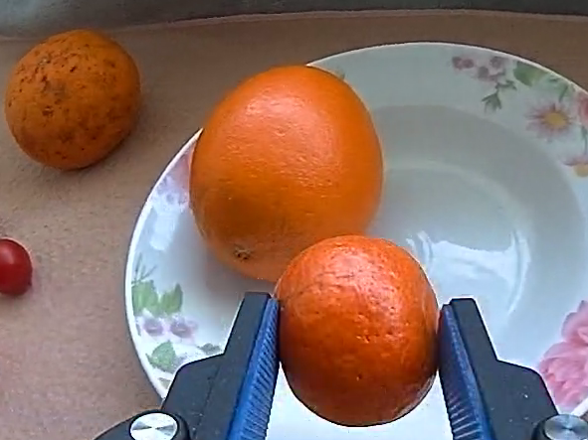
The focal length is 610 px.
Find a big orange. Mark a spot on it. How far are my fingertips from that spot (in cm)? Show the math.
Where the fingertips would meet: pixel (358, 327), depth ≈ 12.9 cm
Big orange: pixel (285, 174), depth ≈ 17.8 cm
Ahead = object depth - fingertip depth = 17.8 - 12.9 = 4.9 cm
Right of the fingertips ≈ -2.1 cm
Down from the fingertips ≈ -3.2 cm
Straight-line distance = √(ahead² + right² + down²) = √(4.9² + (-2.1)² + (-3.2)²) = 6.2 cm
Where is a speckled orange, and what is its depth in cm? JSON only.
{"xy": [75, 93], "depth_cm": 26.0}
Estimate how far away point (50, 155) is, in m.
0.266
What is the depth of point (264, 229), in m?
0.180
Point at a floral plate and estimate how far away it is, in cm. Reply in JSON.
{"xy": [522, 197], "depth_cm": 21.4}
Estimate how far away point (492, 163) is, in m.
0.227
